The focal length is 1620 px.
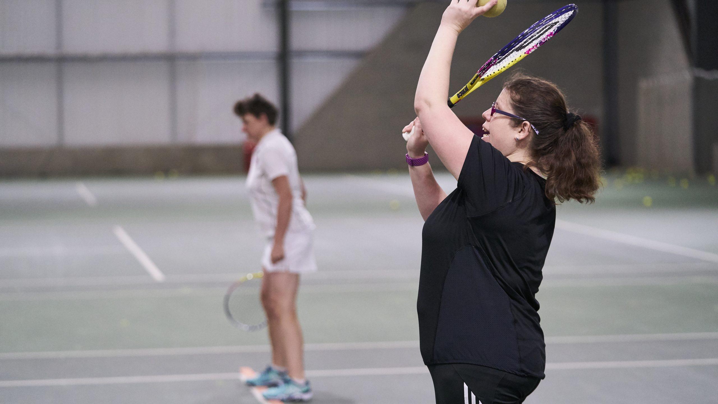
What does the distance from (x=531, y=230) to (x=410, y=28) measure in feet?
181

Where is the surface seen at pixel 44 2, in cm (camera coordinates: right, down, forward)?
(-1109, -704, 5700)

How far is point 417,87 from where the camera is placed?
154 inches

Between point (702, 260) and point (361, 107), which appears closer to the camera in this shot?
point (702, 260)

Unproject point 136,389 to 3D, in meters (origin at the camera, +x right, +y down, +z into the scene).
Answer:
(-1.35, 1.14, 9.81)

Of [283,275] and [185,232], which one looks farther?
[185,232]

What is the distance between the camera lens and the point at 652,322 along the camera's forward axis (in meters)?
13.1

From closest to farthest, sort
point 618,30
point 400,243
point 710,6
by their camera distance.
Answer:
point 400,243, point 710,6, point 618,30

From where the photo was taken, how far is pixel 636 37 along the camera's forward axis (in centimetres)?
5616

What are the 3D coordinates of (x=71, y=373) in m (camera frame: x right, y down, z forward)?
(-1.87, 1.11, 10.52)

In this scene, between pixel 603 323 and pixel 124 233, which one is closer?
pixel 603 323

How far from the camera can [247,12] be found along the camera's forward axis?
192 ft

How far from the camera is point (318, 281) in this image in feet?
56.3

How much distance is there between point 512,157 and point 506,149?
0.03 meters

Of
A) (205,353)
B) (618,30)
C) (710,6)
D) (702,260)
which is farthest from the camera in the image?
(618,30)

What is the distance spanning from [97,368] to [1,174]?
1842 inches

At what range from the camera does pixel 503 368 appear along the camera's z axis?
4117 millimetres

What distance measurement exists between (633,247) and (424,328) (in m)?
17.2

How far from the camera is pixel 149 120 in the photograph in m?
58.3

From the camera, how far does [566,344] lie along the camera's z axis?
38.8 ft

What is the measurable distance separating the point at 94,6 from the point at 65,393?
49438mm

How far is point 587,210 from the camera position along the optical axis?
3056 cm

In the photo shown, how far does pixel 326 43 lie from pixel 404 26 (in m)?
2.94
